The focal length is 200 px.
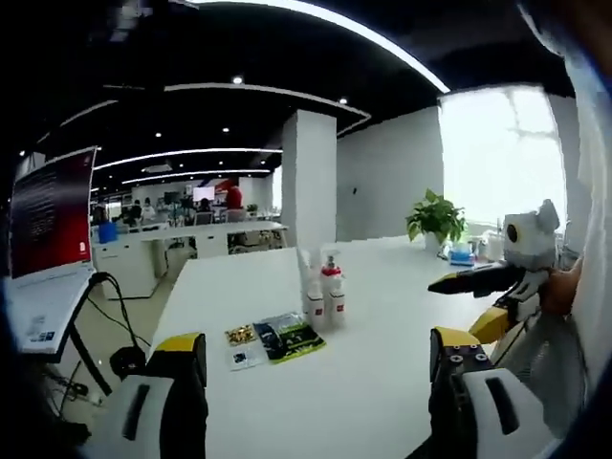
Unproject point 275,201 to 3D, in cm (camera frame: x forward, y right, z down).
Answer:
(505.5, -100.8, -104.2)

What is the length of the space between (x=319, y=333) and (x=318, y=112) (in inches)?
128.83

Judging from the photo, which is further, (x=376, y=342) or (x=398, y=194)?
(x=398, y=194)

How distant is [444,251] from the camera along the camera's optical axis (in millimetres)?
975

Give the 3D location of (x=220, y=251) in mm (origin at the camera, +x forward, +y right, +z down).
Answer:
(2140, -1086, 115)

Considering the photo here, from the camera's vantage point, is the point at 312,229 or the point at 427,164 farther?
the point at 312,229

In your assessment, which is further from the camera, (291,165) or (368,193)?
(368,193)

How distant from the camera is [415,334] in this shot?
36.0 centimetres

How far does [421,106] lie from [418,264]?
2.593m

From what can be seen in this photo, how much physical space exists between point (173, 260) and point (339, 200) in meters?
3.596

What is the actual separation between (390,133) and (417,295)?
9.633 feet

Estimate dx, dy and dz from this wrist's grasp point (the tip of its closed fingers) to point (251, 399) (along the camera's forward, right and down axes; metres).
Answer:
(0.090, -0.088, 0.174)

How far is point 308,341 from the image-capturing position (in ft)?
1.183

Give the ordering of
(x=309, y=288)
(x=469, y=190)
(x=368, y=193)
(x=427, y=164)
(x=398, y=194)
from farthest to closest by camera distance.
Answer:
(x=368, y=193)
(x=398, y=194)
(x=427, y=164)
(x=469, y=190)
(x=309, y=288)

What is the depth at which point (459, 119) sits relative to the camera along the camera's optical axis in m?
1.686

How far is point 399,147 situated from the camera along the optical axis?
2571mm

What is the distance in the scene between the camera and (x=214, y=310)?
0.464 metres

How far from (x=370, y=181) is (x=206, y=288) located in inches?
120.47

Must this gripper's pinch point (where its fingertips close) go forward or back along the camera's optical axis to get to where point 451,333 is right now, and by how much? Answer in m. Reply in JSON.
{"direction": "back", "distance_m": 0.040}

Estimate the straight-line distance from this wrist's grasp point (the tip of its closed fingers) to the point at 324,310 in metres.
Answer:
0.302

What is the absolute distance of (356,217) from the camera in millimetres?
3487

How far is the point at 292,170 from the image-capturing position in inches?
111.31

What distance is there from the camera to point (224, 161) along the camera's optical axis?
5036 millimetres

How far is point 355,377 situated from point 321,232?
2.788 meters

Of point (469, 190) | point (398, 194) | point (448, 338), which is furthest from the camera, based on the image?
point (398, 194)

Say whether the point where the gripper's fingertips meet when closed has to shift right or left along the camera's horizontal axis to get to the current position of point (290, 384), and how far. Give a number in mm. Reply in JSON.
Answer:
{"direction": "left", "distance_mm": 35}

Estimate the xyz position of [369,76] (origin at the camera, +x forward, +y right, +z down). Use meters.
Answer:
(1.893, 0.705, -2.151)
